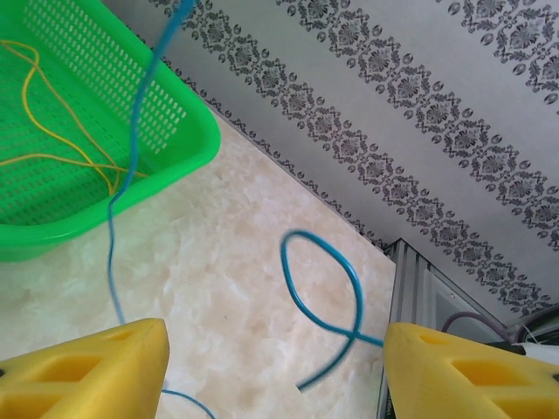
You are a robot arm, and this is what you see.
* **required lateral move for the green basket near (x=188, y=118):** Left
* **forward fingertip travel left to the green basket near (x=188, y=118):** 0.319 m
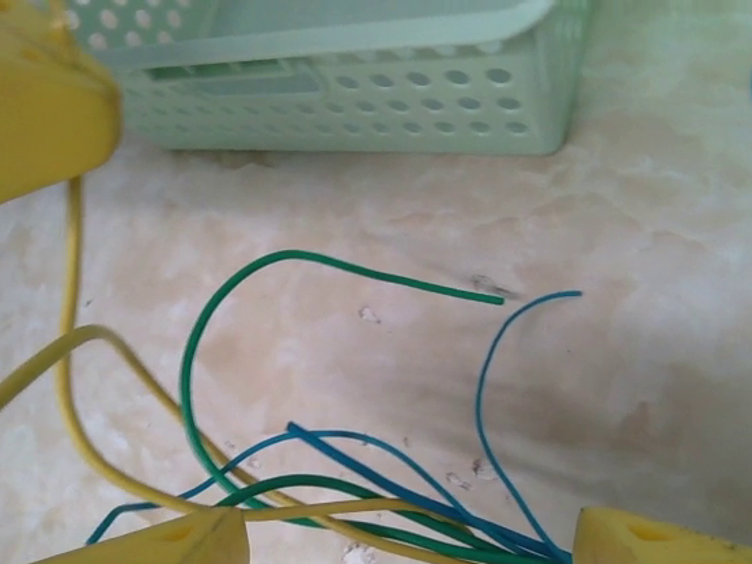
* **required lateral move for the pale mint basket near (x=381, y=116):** Left
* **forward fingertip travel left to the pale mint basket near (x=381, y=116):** 0.166 m
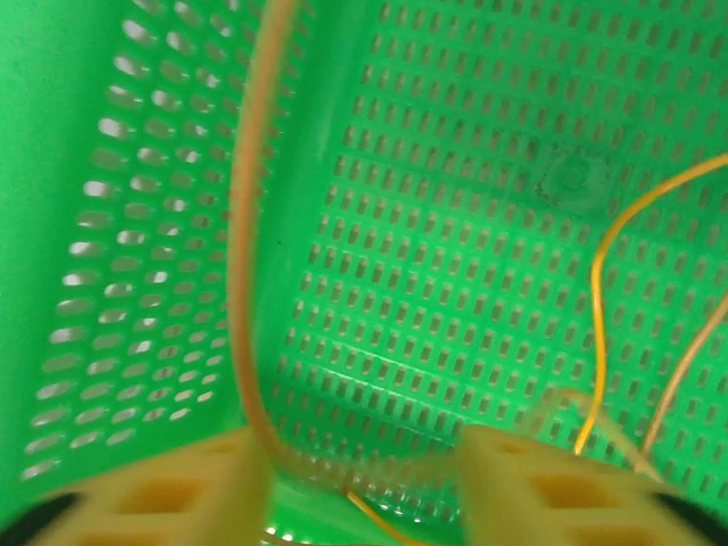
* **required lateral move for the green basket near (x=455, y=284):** Right
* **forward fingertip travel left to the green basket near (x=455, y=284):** 0.081 m
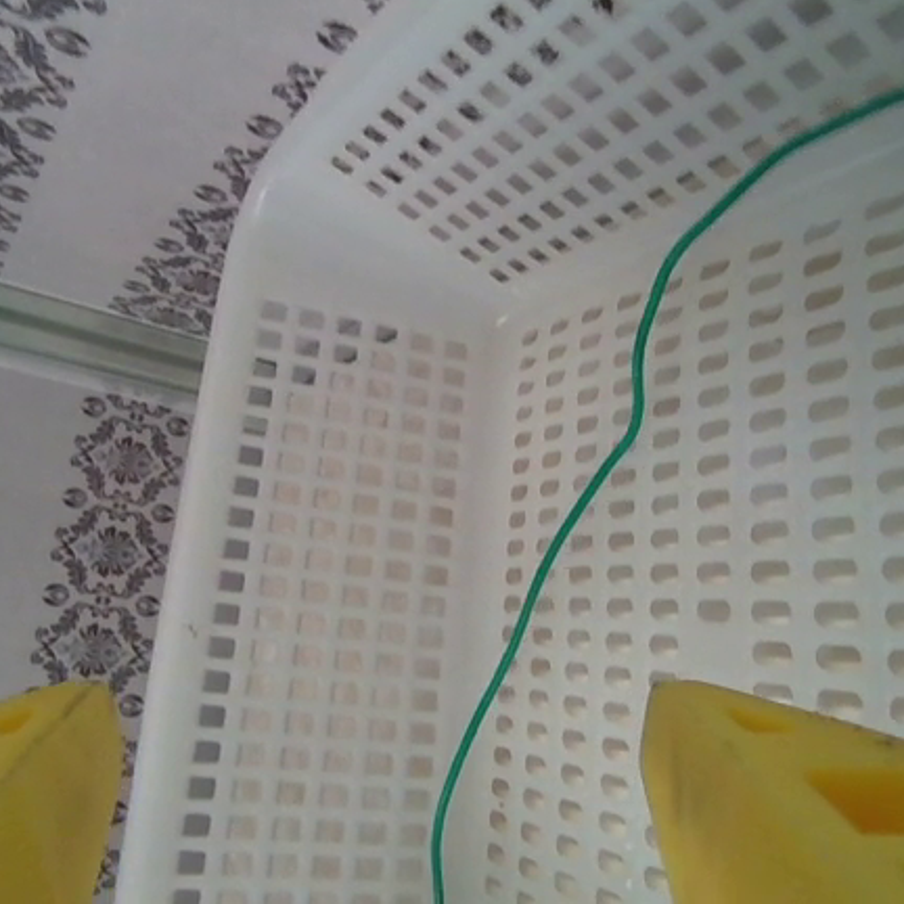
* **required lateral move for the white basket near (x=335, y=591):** Left
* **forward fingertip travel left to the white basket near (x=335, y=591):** 0.155 m
